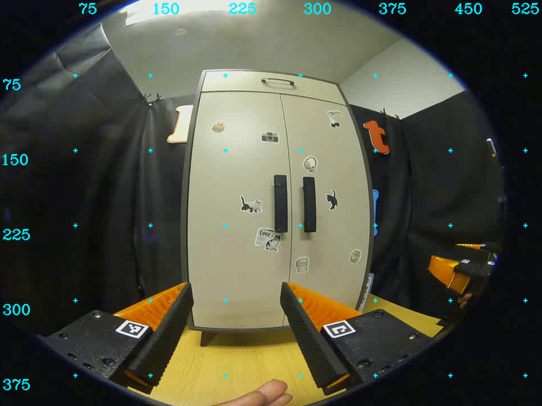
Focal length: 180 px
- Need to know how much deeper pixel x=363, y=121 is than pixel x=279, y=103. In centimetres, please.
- 41.1 centimeters
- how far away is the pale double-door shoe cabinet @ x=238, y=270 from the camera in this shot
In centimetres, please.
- 39.0 centimeters
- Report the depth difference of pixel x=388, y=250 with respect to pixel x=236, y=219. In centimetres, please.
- 42.3 centimeters
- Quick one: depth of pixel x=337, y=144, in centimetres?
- 47.9 centimeters
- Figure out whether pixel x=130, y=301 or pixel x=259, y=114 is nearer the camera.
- pixel x=259, y=114
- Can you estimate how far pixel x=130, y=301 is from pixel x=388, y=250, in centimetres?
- 137.9 centimeters
